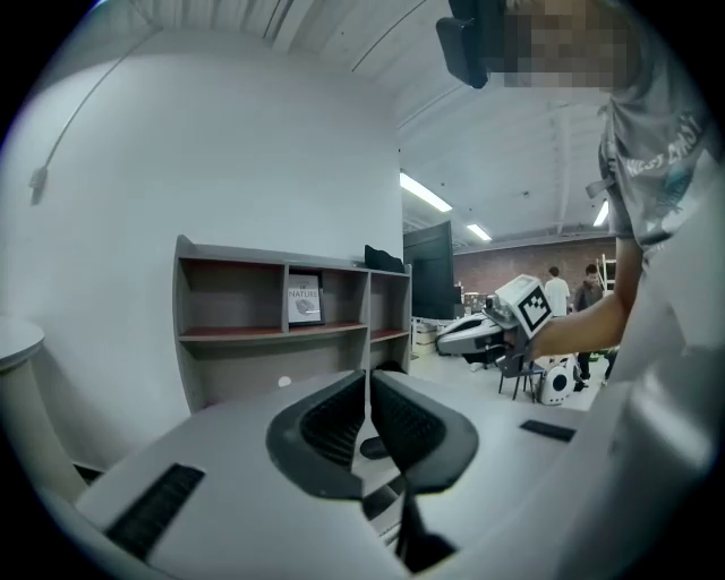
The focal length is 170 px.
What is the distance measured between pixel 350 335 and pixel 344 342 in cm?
3.9

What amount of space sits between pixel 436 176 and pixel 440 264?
6.180 ft

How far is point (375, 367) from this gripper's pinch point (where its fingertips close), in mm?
806

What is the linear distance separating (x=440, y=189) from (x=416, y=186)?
1.028 m

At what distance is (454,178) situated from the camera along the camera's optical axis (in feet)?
7.098

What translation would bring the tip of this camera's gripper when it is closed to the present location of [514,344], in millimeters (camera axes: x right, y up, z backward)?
(213, -30, -90)

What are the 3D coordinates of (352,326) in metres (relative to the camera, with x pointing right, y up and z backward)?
(-0.045, -0.139, -0.612)

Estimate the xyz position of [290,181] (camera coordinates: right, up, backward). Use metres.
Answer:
(-0.300, 0.432, -0.594)

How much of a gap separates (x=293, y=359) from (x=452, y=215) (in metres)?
4.034

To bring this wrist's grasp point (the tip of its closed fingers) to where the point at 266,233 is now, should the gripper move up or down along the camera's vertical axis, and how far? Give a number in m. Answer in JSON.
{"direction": "up", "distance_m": 0.251}

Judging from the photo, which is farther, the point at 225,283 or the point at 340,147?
the point at 340,147

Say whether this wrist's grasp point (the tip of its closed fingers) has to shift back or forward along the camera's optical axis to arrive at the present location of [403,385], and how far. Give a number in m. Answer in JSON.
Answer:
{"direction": "back", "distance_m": 0.023}

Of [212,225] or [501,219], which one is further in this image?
[501,219]

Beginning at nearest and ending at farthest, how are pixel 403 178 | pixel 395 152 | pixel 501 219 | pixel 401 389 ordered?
pixel 401 389
pixel 395 152
pixel 403 178
pixel 501 219

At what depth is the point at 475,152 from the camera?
157.0 cm

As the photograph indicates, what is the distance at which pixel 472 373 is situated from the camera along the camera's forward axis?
215.3 centimetres

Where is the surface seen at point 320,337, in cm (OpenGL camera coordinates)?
(-18.2, -19.6, -66.7)

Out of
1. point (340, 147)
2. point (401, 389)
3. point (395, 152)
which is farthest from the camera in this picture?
point (395, 152)

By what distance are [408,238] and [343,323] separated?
102.2 cm

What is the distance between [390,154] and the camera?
94.6 cm

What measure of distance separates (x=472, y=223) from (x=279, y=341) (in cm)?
385.4

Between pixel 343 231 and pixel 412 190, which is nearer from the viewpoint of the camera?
pixel 343 231

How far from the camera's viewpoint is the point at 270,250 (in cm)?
55.8

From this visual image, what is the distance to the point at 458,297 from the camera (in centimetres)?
255.7

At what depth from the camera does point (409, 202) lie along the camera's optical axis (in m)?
2.948

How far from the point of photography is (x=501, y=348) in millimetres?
215

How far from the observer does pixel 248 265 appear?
0.475m
